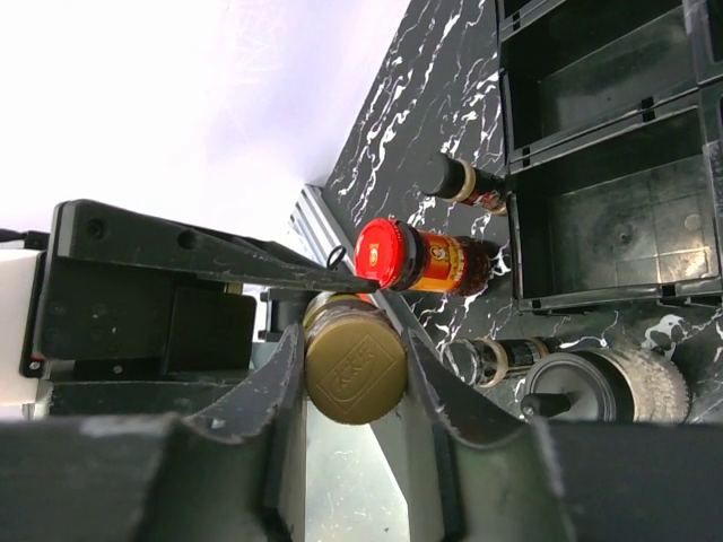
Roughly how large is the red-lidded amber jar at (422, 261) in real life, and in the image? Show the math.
Real size ≈ 14.2 cm
Opposite edges: (356, 246), (488, 276)
Apparent size = sqrt((488 - 356)^2 + (276 - 246)^2) = 135 px
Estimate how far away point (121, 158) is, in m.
0.672
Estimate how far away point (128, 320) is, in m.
0.183
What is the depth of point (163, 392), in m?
0.173
